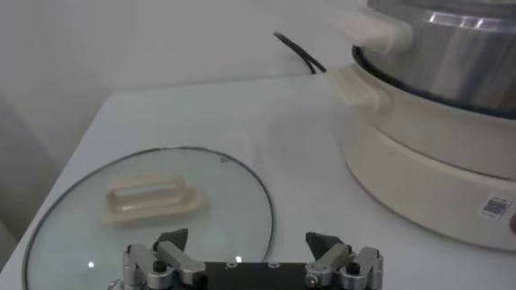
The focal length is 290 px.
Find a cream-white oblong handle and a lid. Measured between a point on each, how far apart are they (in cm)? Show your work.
Cream-white oblong handle: at (151, 195), depth ≈ 32.5 cm
Lid: at (168, 189), depth ≈ 32.3 cm
Difference across the image ≈ 2.1 cm
Depth difference = 32.5 - 32.3 = 0.2 cm
Distance = √(difference across the image² + depth difference²) = √(2.1² + 0.2²) = 2.1 cm
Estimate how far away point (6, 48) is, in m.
0.565
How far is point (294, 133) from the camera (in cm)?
47.9
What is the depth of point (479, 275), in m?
0.278
